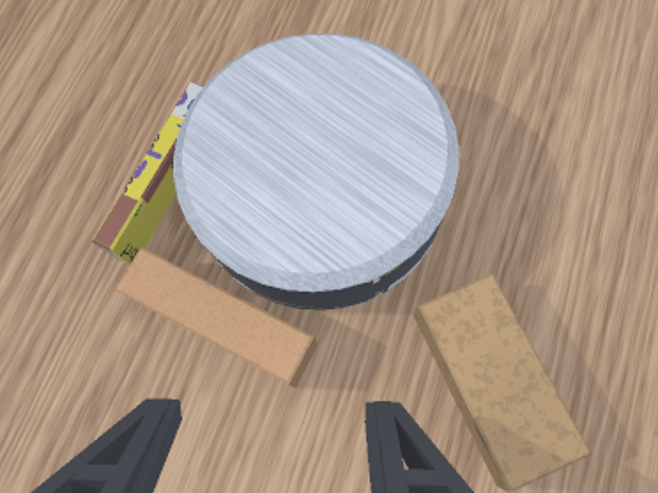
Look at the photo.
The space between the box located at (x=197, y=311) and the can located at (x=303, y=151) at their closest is 0.5 centimeters.
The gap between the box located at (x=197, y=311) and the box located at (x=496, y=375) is 3.2 centimeters.
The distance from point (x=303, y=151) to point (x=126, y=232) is 6.4 centimeters.
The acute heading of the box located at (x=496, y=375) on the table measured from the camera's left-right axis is 67°.
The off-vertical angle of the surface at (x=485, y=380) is 90°.
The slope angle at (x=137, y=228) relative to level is 89°.
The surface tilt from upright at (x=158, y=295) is 90°.
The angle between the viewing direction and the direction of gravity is 18°.
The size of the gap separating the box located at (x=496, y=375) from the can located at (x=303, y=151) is 1.1 centimeters.
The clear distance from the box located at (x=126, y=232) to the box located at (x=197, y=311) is 0.8 centimeters.
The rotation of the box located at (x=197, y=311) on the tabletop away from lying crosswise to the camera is 28°.
